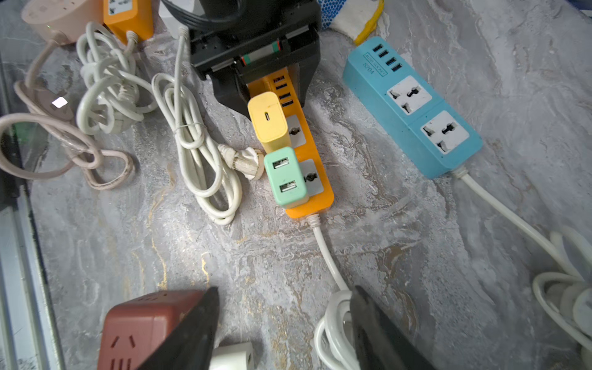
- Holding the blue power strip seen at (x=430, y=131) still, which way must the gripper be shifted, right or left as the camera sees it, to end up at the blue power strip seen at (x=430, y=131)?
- right
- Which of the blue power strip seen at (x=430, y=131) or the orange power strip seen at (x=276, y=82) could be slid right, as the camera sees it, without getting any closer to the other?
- the blue power strip
